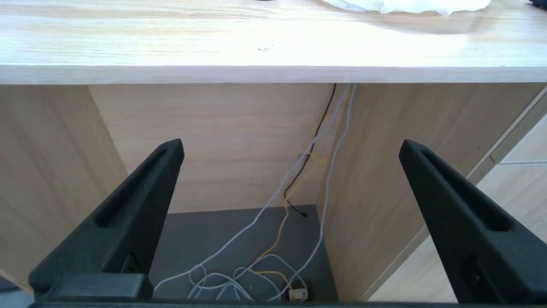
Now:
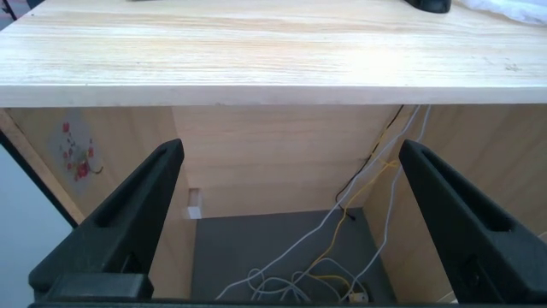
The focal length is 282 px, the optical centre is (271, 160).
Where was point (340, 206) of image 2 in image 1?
[291, 203]
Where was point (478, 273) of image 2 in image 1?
on the gripper
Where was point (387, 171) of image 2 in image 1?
[329, 167]
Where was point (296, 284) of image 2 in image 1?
[236, 279]
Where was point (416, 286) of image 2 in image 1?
[350, 282]
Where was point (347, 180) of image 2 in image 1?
[292, 177]
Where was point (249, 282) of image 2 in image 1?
[189, 277]
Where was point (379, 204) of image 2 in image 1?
[325, 201]
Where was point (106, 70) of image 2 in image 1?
out of view
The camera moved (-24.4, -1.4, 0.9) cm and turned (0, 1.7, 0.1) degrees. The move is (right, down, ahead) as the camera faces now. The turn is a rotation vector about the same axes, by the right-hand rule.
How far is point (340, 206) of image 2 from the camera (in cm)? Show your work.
In image 1: (291, 203)
Lens distortion: small
Without the rotation = (291, 203) rotated by (0, -1.7, -0.1) degrees = (283, 203)
Parallax in x = 283 - 340 = -57 px
Pixels from centre = 283 - 271 = 12 px
Depth = (focal length × move right - pixels from centre × move ahead) / parallax = (282 × (-24.4) - 12 × 0.9) / (-57) = (-6880.8 - 10.8) / (-57) = -6891.6 / (-57) = 120.9 cm
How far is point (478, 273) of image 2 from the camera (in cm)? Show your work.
In image 1: it moves with the camera, so can't triangulate
Estimated depth ≈ 8.3 cm
